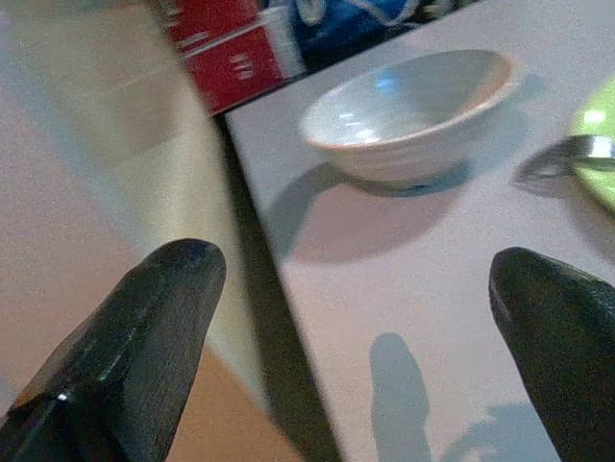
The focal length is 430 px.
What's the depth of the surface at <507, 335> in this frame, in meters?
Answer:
0.092 m.
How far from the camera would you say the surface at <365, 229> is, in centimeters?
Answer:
30.3 cm.
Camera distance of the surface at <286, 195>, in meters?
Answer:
0.385 m.
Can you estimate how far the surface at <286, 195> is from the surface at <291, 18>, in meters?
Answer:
0.462 m.
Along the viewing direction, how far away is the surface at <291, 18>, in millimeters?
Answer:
711 mm.
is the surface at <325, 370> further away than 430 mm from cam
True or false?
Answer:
False.
